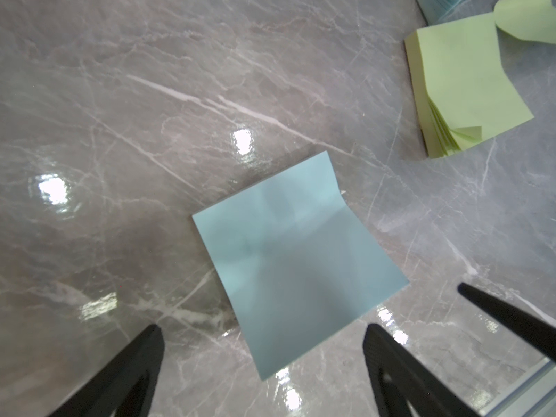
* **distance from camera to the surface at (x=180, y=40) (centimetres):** 10.8
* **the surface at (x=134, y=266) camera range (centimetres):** 10.7
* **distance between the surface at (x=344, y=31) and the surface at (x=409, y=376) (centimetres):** 16.0
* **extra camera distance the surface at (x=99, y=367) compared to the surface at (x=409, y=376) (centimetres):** 3.0
